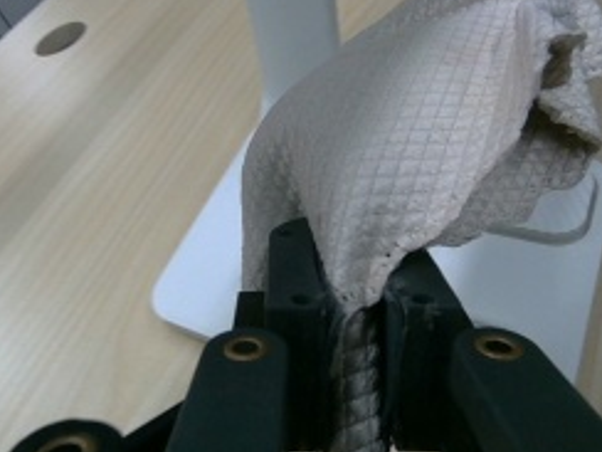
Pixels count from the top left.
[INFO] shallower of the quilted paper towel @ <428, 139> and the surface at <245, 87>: quilted paper towel @ <428, 139>
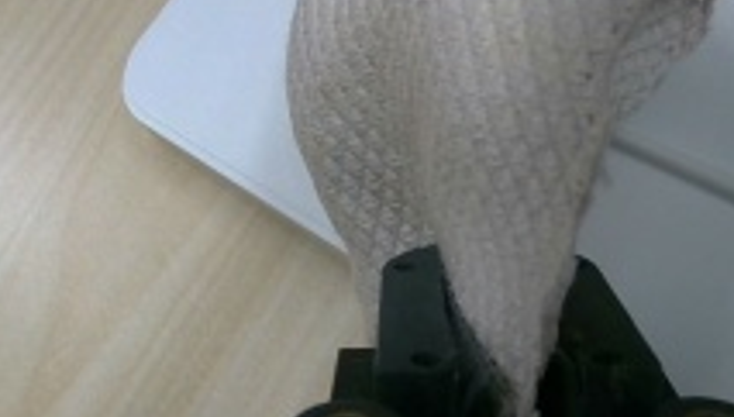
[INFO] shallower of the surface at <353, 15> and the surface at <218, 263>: surface at <353, 15>
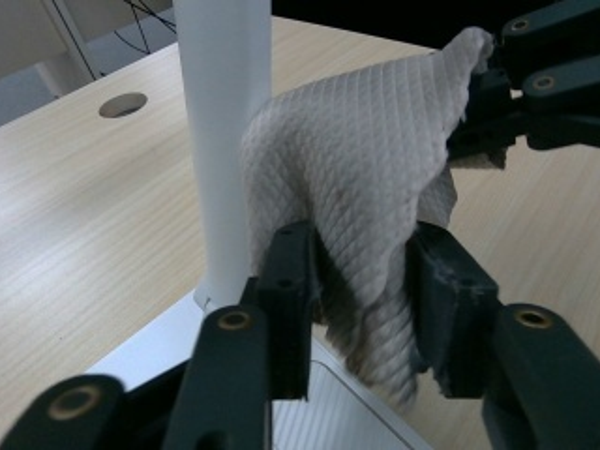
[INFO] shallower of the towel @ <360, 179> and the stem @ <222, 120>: towel
